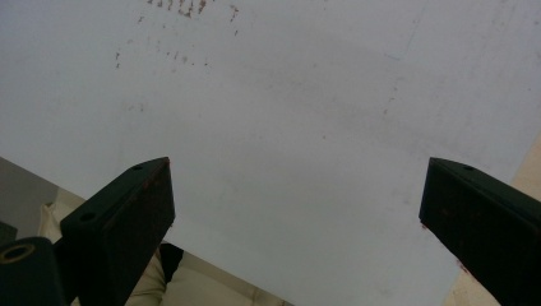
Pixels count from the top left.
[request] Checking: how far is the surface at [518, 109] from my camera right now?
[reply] roughly 227 mm
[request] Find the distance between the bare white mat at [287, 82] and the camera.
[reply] roughly 261 mm
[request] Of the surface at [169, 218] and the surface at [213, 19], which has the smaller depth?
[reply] the surface at [169, 218]
